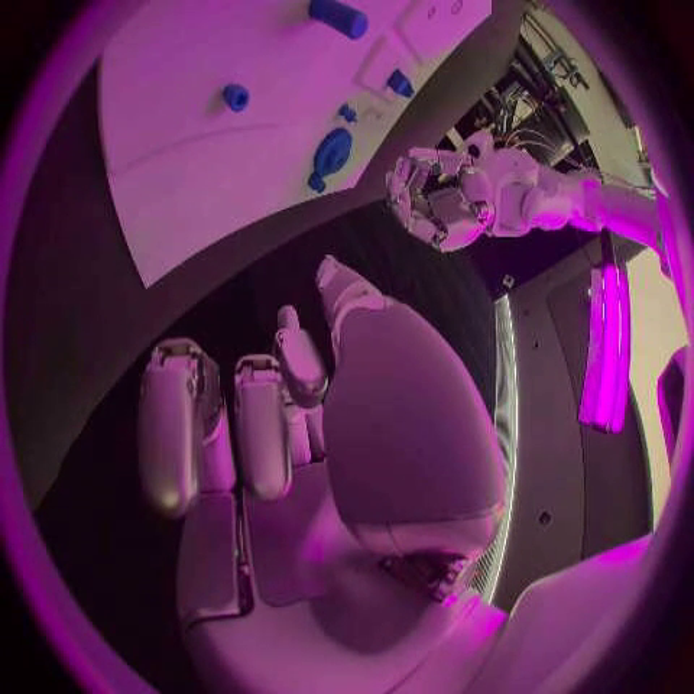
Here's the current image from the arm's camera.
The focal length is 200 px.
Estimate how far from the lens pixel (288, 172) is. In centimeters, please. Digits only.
18.7
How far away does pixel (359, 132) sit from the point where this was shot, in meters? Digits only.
0.209
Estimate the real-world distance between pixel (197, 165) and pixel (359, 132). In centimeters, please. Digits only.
22.0
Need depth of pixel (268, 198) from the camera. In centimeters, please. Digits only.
19.7
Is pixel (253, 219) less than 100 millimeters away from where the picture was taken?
No
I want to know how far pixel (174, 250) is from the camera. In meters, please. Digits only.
0.132
